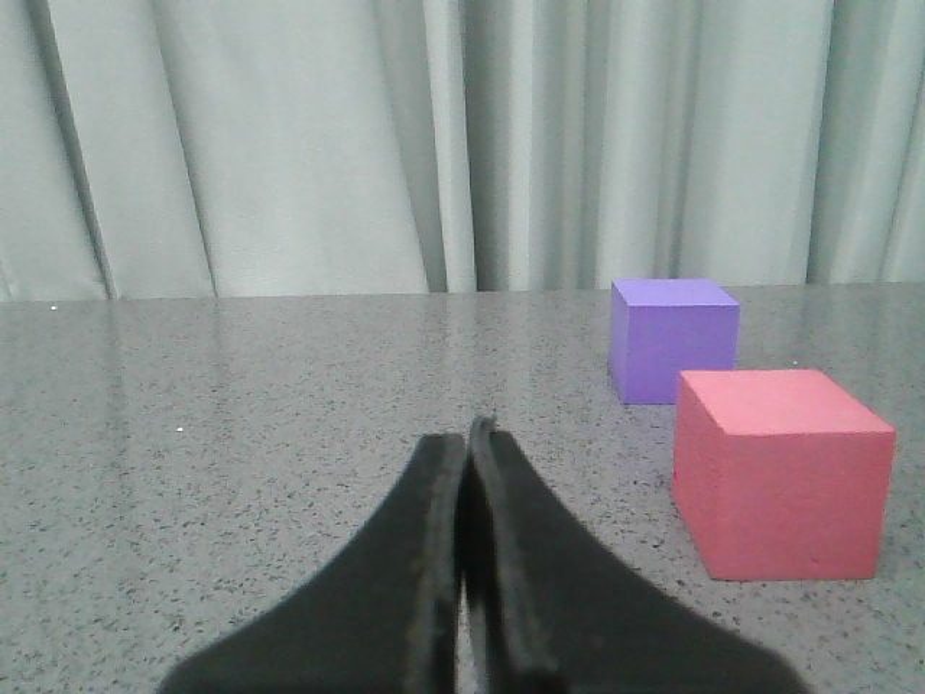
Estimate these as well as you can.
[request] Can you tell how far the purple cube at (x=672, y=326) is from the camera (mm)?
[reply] 396 mm
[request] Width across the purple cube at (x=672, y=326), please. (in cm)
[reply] 7 cm
